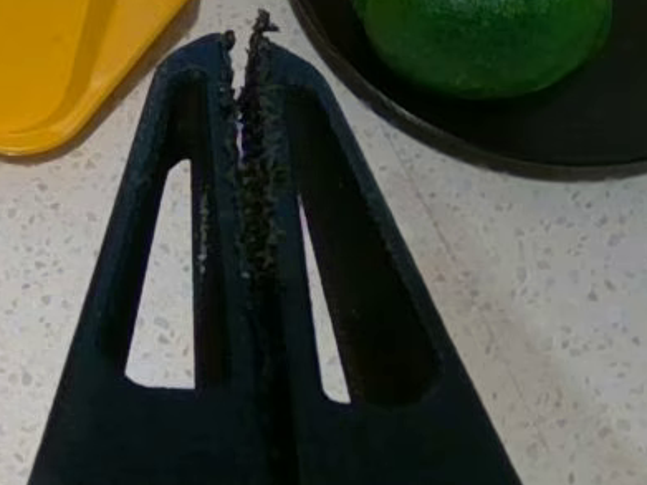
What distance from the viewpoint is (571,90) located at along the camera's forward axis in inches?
15.91

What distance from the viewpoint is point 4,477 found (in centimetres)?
32.0

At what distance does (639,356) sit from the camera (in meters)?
0.383

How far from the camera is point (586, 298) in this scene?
388 mm

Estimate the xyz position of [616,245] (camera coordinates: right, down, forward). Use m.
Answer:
(0.099, 0.000, 0.398)

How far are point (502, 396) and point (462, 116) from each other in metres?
0.096

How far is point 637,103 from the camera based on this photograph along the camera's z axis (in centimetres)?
40.6

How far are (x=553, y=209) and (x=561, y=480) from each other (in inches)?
3.70

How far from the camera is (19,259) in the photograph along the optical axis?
0.344m

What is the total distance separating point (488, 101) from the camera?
0.394 metres

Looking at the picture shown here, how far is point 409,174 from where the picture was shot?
1.287ft

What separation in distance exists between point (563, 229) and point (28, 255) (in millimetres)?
186

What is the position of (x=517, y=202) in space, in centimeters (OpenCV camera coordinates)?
(6.6, -1.5, 39.7)

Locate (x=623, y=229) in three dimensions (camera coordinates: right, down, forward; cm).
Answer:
(10.3, -0.6, 40.1)

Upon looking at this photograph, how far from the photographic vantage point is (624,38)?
0.421 m
